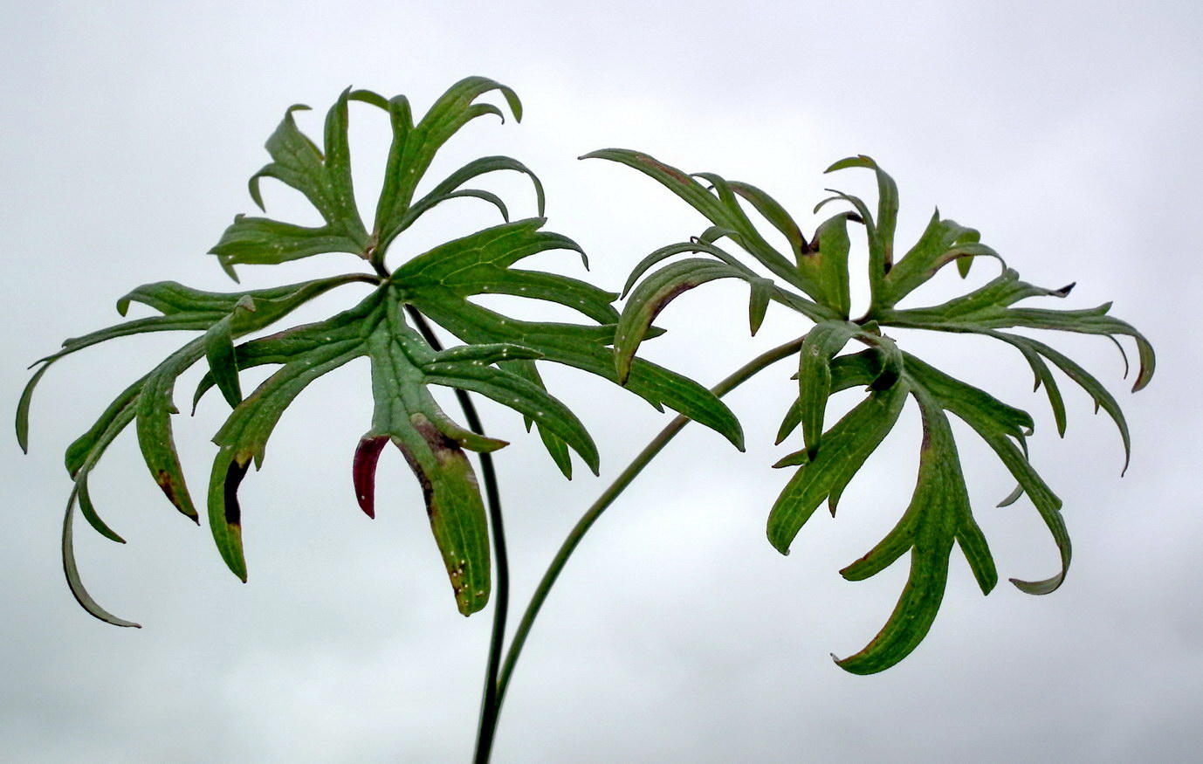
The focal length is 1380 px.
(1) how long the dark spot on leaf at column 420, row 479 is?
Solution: 1 centimetre or so.
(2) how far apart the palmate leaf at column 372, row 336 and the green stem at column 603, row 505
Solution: I'd say 4 centimetres.
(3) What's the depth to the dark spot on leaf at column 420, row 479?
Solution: The depth is 17 centimetres.
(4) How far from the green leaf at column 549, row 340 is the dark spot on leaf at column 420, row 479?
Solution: Straight line: 3 centimetres.
